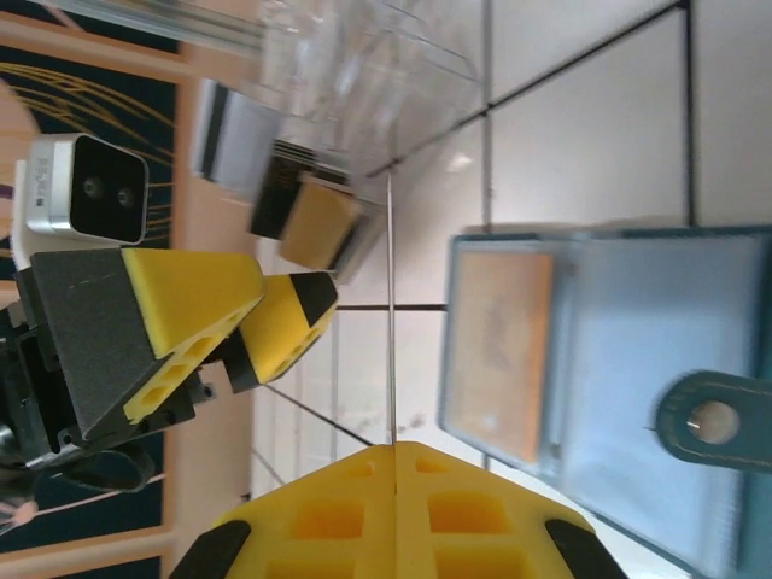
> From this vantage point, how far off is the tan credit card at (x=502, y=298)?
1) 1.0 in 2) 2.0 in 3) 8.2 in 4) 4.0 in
3
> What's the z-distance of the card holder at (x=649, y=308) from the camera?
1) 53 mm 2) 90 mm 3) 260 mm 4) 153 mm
4
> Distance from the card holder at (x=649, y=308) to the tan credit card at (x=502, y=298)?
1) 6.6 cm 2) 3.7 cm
1
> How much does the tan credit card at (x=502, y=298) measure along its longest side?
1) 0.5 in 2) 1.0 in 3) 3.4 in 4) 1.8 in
3
